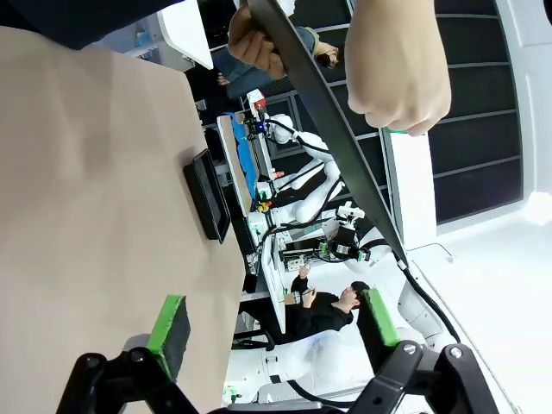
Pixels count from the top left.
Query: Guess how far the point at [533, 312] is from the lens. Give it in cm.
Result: Somewhere near 258.9 cm.
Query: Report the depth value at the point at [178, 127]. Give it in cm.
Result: It's about 61.6 cm away.
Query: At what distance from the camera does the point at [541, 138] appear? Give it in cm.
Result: The camera is 378.8 cm from the point at [541, 138].
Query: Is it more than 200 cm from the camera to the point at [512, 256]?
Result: Yes
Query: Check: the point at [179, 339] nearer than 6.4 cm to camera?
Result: No
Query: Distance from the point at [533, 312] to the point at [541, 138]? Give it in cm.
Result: It comes to 308.6 cm.
